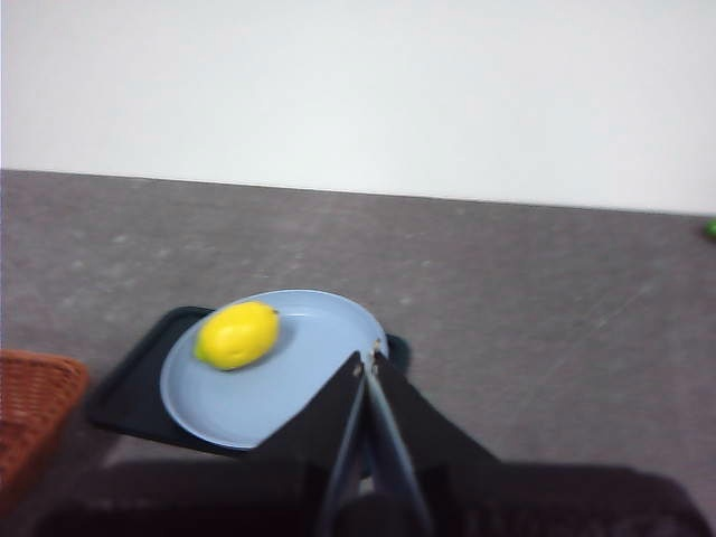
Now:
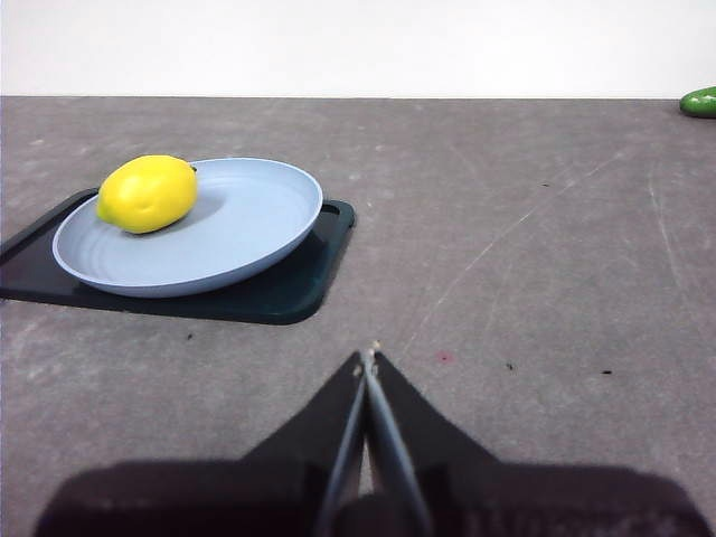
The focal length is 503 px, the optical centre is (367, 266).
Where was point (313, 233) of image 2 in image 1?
hidden
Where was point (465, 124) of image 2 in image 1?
[504, 238]
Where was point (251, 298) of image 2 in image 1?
hidden
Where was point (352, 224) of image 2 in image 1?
[407, 362]
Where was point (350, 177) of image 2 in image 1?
[403, 301]
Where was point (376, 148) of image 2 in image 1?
[424, 264]
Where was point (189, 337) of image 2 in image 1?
hidden
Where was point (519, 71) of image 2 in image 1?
[555, 182]
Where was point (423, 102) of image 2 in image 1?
[464, 204]
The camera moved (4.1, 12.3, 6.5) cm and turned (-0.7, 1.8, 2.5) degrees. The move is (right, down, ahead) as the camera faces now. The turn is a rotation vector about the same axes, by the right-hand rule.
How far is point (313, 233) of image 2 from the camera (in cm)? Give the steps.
Same point in image 1: hidden, so can't triangulate
Depth by eye ≈ 41.3 cm
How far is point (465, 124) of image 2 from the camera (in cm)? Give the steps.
Same point in image 1: (504, 238)
Lens distortion: small
With the camera's turn undone = (504, 238) rotated by (0.7, -1.8, -2.5) degrees = (486, 227)
Shift in y = 227 - 124 = 103 px
Pixels from centre = 227 - 266 = -39 px
Depth = (focal length * move down - pixels from centre * move ahead) / shift = (503 * 12.3 - (-39) * 6.5) / 103 = (6186.9 - (-253.5)) / 103 = 6440.4 / 103 = 62.5 cm
